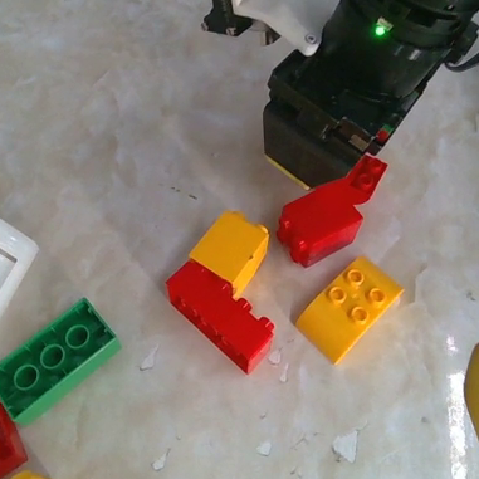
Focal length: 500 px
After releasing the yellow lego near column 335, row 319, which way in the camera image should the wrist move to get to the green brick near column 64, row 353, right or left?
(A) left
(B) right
(A)
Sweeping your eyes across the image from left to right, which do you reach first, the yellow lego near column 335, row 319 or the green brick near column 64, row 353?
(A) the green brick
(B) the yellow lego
(A)
